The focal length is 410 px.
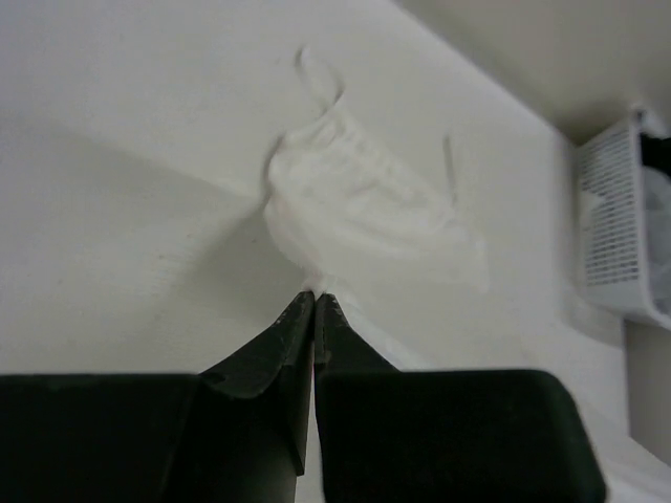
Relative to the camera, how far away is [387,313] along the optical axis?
426 mm

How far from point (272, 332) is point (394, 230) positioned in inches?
14.26

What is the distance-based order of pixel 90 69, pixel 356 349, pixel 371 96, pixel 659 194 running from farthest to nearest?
pixel 659 194
pixel 371 96
pixel 90 69
pixel 356 349

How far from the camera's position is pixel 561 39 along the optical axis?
1.846 feet

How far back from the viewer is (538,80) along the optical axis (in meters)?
0.641

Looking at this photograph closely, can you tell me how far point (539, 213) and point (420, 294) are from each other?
0.300 meters

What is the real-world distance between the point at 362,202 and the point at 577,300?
1.449 feet

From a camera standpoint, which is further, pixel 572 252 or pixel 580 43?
pixel 572 252

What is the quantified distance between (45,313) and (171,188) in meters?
0.125

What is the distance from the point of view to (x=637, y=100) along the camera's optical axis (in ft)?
2.126

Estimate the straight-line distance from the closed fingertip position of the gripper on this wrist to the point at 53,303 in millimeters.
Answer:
215

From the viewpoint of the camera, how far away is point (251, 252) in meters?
0.353

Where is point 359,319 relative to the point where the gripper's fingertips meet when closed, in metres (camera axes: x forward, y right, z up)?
(0.254, 0.036, -0.044)

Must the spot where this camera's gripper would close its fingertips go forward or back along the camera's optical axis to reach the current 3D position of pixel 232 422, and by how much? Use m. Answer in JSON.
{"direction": "back", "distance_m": 0.106}

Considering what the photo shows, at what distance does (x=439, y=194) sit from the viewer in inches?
19.77

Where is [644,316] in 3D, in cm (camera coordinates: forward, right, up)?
(60.5, 47.4, -8.9)

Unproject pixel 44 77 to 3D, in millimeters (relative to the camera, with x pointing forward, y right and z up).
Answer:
(287, -201, 128)

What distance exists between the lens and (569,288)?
0.641 meters

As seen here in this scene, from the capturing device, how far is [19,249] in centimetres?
26.4

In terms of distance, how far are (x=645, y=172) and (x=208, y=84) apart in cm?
65.4

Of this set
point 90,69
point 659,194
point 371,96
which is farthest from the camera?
point 659,194

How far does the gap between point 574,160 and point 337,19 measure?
0.510 metres

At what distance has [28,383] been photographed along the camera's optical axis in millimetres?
34

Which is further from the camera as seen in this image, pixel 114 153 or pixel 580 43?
pixel 580 43

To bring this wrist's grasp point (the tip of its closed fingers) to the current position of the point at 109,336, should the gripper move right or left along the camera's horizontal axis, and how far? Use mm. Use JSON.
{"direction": "left", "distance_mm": 148}

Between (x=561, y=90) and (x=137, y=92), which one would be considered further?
(x=561, y=90)

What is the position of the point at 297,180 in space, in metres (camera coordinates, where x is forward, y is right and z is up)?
(0.391, -0.029, 0.073)
